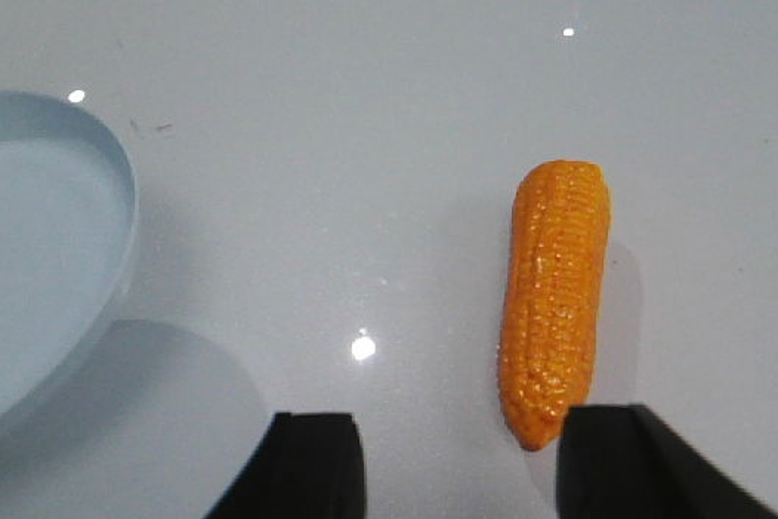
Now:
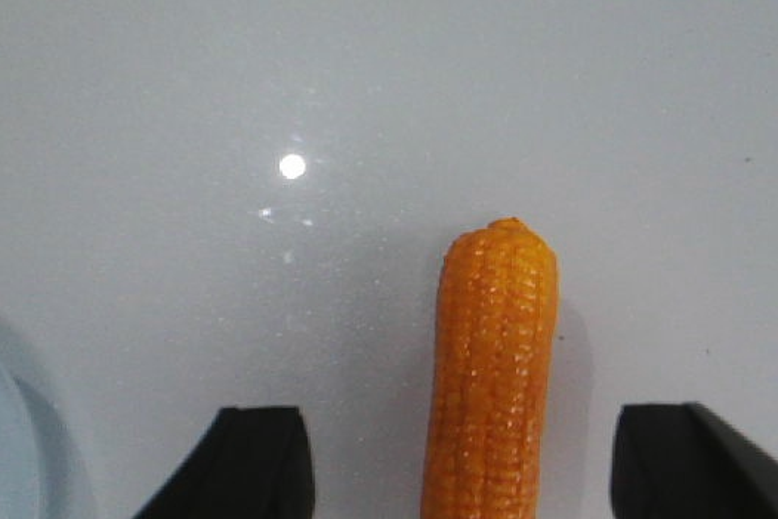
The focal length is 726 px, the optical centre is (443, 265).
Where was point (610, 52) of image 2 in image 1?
[647, 76]
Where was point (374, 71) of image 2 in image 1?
[462, 95]
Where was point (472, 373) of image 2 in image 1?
[540, 246]
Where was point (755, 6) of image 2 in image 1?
[762, 43]
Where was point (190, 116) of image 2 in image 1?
[319, 127]
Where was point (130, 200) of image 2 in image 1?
[270, 180]
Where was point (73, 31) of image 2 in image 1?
[235, 80]
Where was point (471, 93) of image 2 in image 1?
[537, 105]
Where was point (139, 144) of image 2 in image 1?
[279, 145]
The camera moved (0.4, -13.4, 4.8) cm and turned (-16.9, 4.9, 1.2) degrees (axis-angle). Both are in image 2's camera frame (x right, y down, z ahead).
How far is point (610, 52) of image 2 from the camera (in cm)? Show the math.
In image 1: (647, 76)
Lens distortion: small
Corrected for the turn = (647, 76) rotated by (16.9, -4.9, -1.2) degrees = (597, -177)
Parallax in y = -177 - 52 = -229 px
Pixels from centre = -177 - 265 = -442 px
Depth = (focal length * move down - pixels from centre * move ahead) / parallax = (726 * (-13.4) - (-442) * 4.8) / (-229) = (-9728.4 - (-2121.6)) / (-229) = -7606.8 / (-229) = 33.2 cm
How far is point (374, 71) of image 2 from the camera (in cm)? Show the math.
In image 1: (462, 95)
Lens distortion: small
Corrected for the turn = (462, 95) rotated by (16.9, -4.9, -1.2) degrees = (391, -156)
Parallax in y = -156 - 71 = -227 px
Pixels from centre = -156 - 265 = -421 px
Depth = (focal length * move down - pixels from centre * move ahead) / parallax = (726 * (-13.4) - (-421) * 4.8) / (-227) = (-9728.4 - (-2020.8)) / (-227) = -7707.6 / (-227) = 34.0 cm
